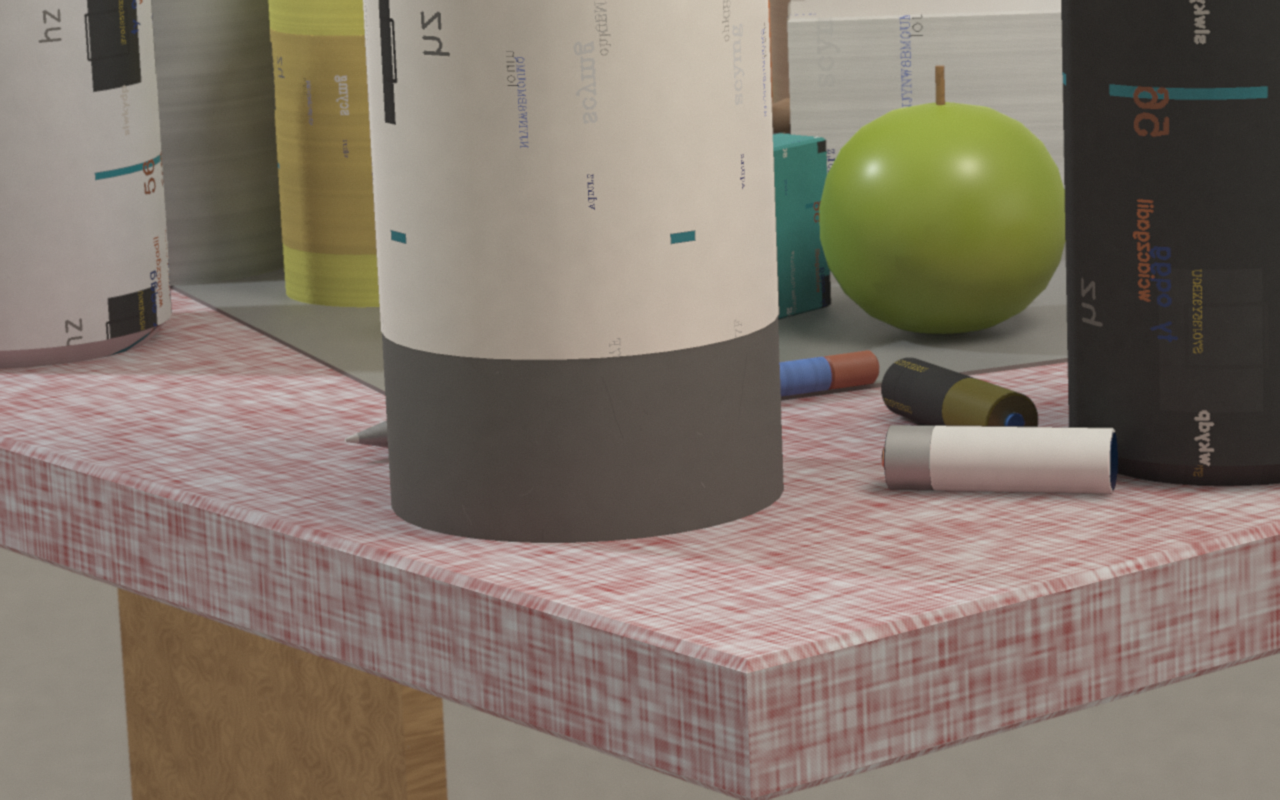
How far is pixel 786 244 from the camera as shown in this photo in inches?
42.55

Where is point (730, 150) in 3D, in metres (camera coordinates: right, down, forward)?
(0.019, -0.053, 0.854)

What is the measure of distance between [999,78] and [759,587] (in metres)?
0.401

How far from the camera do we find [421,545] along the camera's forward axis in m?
0.858

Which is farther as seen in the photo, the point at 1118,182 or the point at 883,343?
the point at 883,343

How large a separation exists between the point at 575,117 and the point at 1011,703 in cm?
15.2

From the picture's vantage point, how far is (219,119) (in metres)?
1.167

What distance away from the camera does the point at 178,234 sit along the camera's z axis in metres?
1.169

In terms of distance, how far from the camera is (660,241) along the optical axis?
845 mm

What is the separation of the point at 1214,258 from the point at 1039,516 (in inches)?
2.66

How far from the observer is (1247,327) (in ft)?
2.844

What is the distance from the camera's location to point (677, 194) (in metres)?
0.845

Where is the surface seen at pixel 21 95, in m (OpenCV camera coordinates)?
(-0.161, -0.080, 1.046)

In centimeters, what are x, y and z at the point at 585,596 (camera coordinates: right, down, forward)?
(-1.1, 4.0, 81.1)

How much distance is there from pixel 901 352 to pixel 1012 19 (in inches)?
7.09

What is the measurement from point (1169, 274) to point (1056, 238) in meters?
0.170

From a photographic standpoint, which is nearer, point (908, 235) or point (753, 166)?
point (753, 166)

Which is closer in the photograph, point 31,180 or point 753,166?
point 753,166

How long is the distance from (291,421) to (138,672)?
5.820 feet

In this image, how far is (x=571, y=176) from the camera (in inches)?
33.00

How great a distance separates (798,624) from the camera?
30.85 inches
